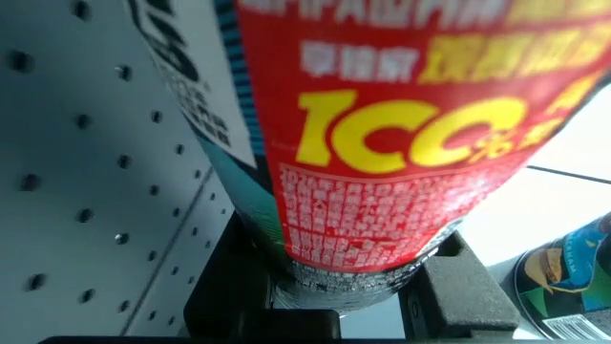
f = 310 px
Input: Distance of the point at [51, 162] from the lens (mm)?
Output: 101 mm
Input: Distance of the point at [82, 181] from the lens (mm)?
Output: 113 mm
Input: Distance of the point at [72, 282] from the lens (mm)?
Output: 119 mm
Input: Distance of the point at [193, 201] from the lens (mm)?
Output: 181 mm
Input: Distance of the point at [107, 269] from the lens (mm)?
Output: 134 mm
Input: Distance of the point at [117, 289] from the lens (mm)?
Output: 143 mm
